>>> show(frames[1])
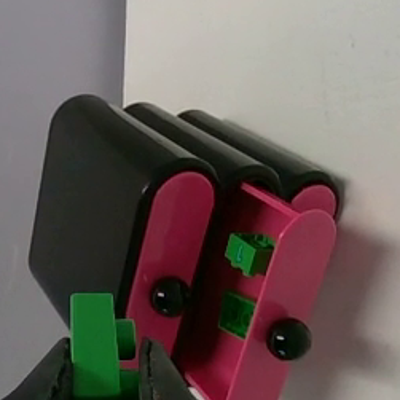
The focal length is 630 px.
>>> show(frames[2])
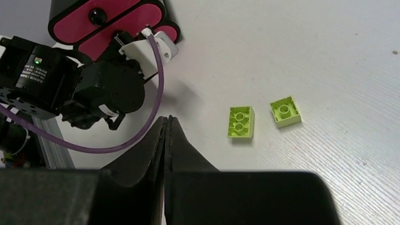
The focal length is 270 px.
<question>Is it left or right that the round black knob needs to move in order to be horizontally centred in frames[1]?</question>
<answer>left</answer>
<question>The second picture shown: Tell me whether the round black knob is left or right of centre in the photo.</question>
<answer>left</answer>
